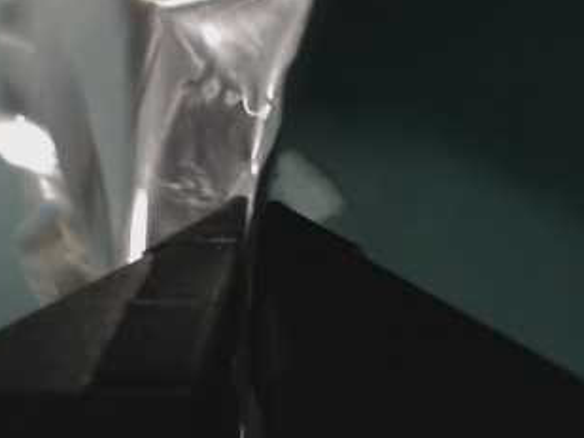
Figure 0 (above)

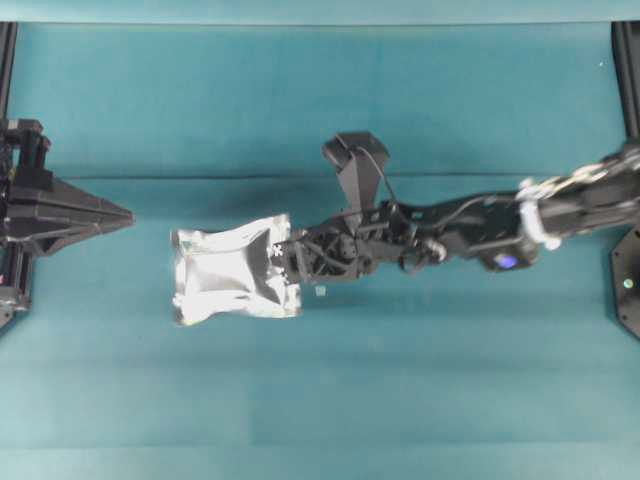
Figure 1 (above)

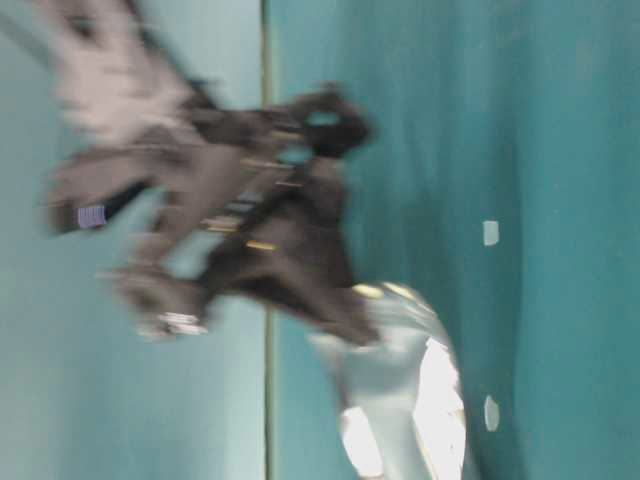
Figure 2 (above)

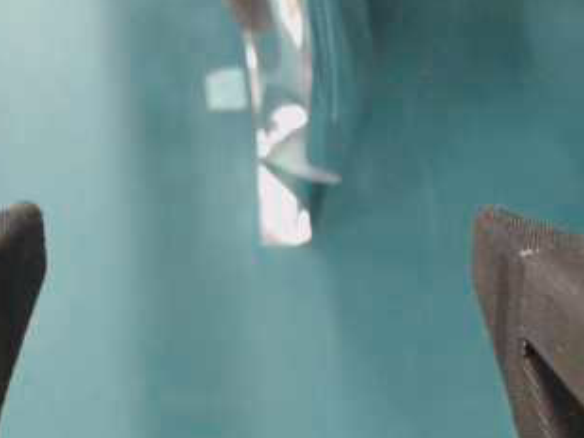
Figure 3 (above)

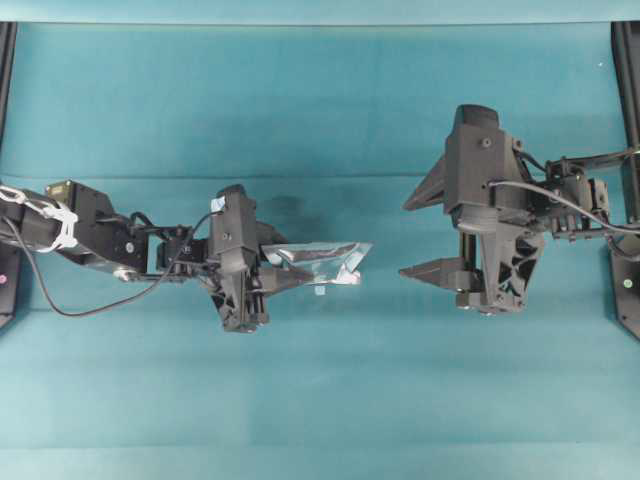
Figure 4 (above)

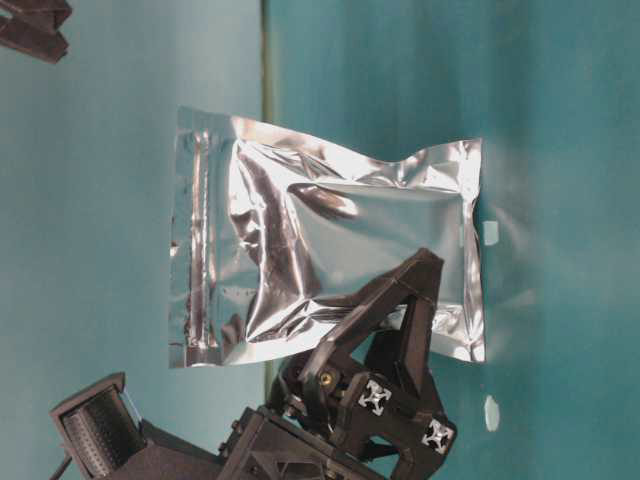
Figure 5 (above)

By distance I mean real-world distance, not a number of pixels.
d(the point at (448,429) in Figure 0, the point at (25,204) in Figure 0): 22 centimeters
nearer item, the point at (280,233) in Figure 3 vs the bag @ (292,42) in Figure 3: the bag @ (292,42) in Figure 3
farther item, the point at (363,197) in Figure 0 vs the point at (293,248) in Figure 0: the point at (363,197) in Figure 0
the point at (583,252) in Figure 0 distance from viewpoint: 20 centimeters
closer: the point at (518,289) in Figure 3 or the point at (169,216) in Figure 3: the point at (518,289) in Figure 3
